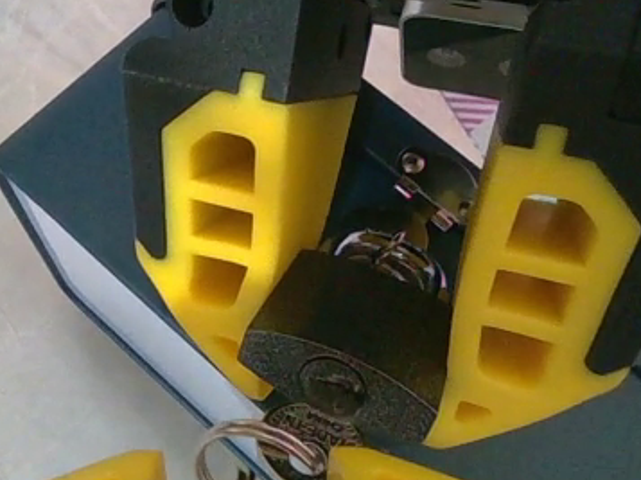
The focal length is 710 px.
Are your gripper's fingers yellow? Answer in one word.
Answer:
Yes
How far off is the point at column 79, row 193 from whoever took this picture in centimetres?
Answer:
15.5 cm
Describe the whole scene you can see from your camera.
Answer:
Two yellow gripper fingers with rectangular openings reach down on either side of a dark padlock. A metal ring is near the bottom of the view, and a dark blue object with a pale side lies beneath the gripper. The surface around it is a light colour.
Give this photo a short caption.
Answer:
Gripper closing around a padlock
